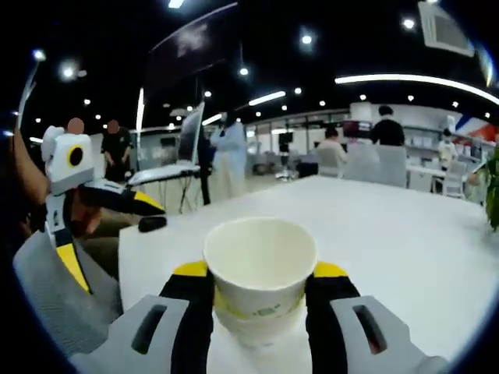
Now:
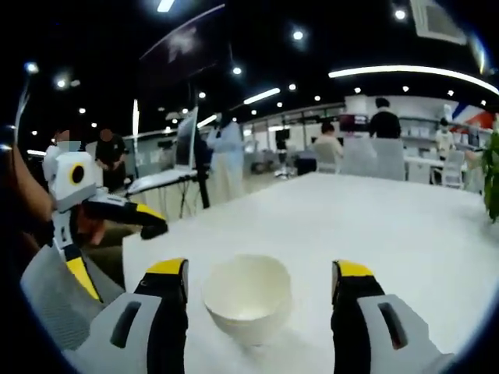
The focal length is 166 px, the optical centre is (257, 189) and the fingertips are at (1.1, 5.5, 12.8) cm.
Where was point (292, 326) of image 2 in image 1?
[295, 325]
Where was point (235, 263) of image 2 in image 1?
[241, 258]
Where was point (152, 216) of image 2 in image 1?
[151, 206]
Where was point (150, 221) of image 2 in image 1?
[148, 211]
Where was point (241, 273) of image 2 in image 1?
[247, 268]
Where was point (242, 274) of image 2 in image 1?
[249, 270]
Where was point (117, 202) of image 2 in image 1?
[115, 190]
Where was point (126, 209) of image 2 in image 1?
[124, 196]
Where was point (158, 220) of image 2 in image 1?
[157, 210]
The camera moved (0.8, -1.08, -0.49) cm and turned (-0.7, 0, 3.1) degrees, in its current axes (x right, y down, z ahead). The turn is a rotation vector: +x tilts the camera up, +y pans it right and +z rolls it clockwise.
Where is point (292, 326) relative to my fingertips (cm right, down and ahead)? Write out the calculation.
In image 1: (295, 325)
Lens distortion: large, but it has little effect on this depth
Corrected for the turn = (295, 325) rotated by (0.7, 0, -3.1) degrees = (302, 319)
Shift in x = 302 − 292 = 10 px
Pixels from centre = 302 − 257 = 45 px
Depth = (focal length × move right − pixels from centre × move ahead) ÷ shift = (166 × 0.8 − 45 × (-0.49)) ÷ 10 = (132.8 − (-22.05)) ÷ 10 = 154.85 ÷ 10 = 15.5 cm
Right of the camera ≈ 4.5 cm
Down from the camera ≈ 17.6 cm
From the fingertips = (right, down, depth) − fingertips = (4.5, 17.6, 15.5) − (1.1, 5.5, 12.8) = (3.4, 12.1, 2.7) cm
If I closed now, would that point be between the fingertips? no
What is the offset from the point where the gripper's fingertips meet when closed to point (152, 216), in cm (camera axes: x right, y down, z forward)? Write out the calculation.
In image 1: (151, 206)
Lens distortion: too large to triangulate
Depth ≈ 20.1 cm
Right of the camera ≈ -15.1 cm
Down from the camera ≈ 4.0 cm
From the fingertips = (right, down, depth) − fingertips = (-15.1, 4.0, 20.1) − (1.1, 5.5, 12.8) = (-16.2, -1.5, 7.3) cm
If I closed now, would that point be between the fingertips? no
